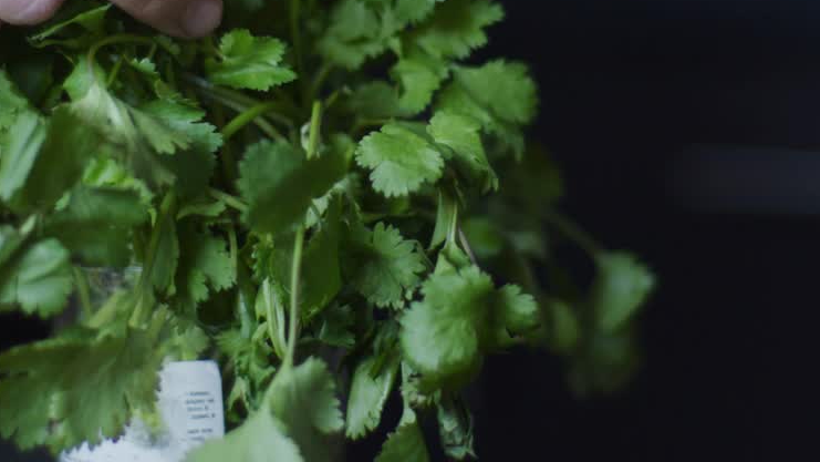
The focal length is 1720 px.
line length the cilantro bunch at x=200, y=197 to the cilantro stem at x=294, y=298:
39mm.
